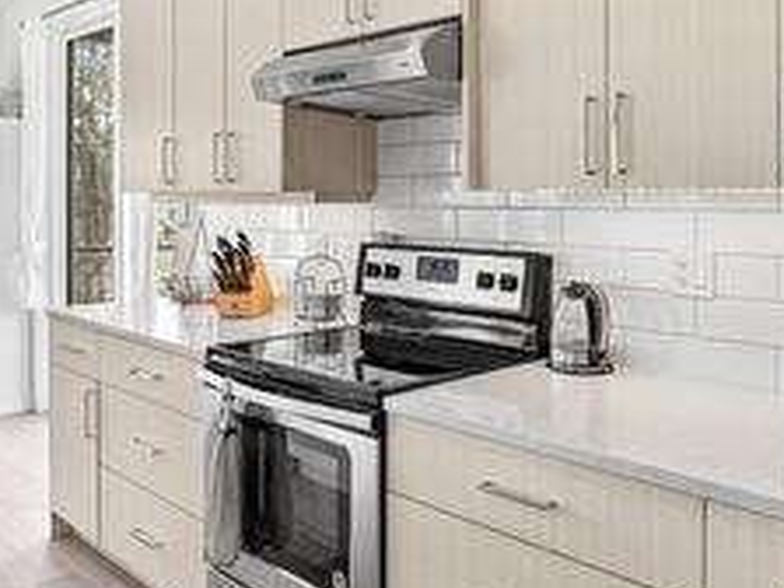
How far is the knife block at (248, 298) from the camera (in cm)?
310.7
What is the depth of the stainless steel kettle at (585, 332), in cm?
213.9
